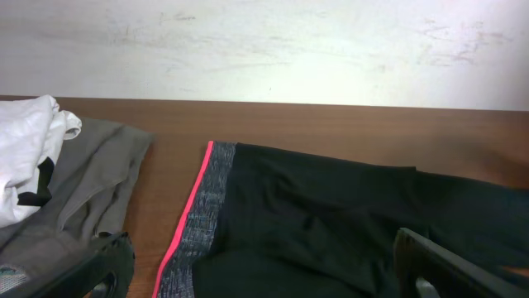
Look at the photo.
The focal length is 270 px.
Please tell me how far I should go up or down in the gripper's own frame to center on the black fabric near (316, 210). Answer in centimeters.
down by 15cm
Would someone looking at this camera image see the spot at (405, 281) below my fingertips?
yes
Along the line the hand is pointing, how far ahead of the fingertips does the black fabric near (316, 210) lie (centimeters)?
21cm
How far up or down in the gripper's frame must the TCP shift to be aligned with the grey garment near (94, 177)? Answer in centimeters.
down by 8cm
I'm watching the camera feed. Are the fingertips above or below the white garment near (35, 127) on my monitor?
below
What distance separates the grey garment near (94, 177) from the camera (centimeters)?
29cm
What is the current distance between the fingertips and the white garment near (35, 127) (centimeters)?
32cm
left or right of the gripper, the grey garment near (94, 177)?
left
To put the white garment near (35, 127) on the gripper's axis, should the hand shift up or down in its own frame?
down
